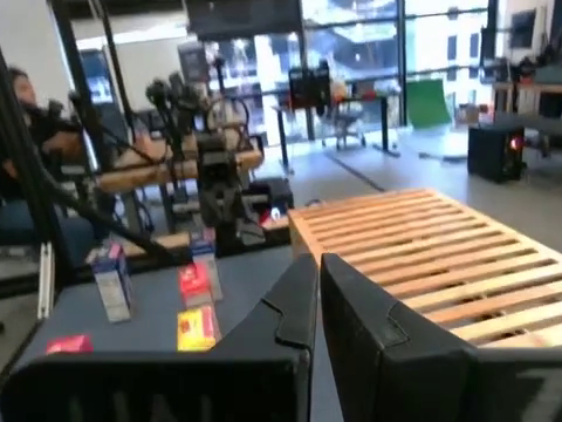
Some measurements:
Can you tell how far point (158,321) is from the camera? 0.67 m
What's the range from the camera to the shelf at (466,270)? 0.41 m
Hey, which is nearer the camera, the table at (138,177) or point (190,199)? point (190,199)
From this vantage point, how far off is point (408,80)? 4.67 m
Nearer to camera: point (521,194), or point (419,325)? point (419,325)
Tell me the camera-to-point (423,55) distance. 4.60 m
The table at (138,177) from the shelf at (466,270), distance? 1.61 m
